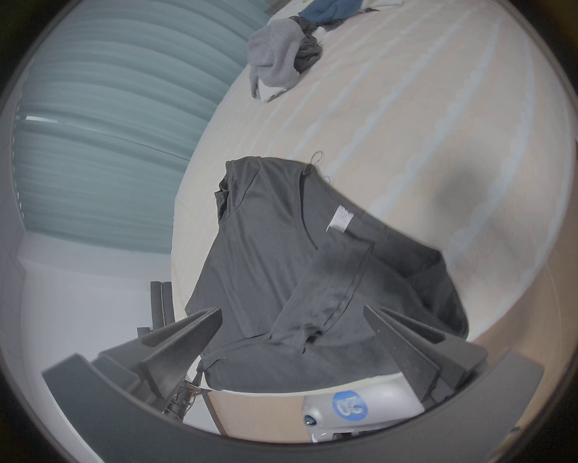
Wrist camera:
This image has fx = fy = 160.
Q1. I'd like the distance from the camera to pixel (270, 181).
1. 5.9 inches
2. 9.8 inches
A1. 2.

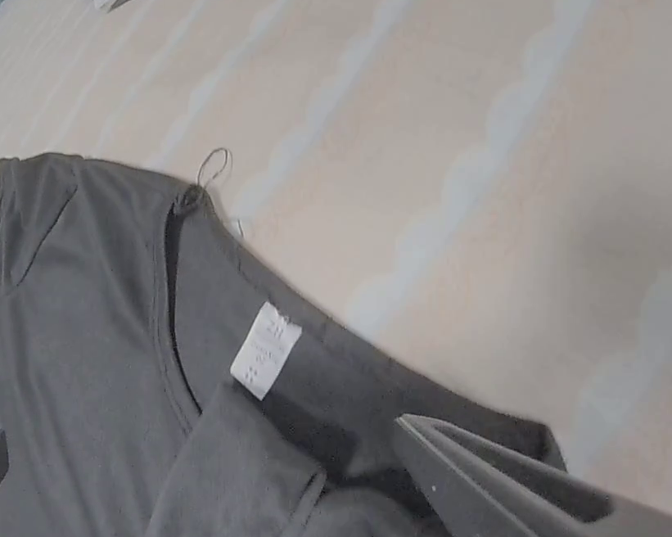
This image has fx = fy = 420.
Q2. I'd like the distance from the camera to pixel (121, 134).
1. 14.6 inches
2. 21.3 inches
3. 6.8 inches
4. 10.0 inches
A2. 4.

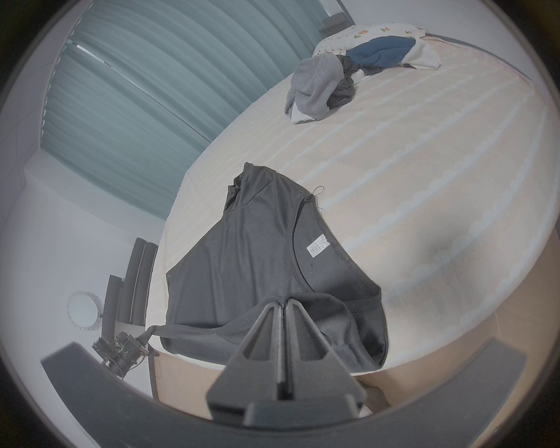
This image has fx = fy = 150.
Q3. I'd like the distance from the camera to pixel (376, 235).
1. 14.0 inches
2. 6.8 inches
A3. 2.

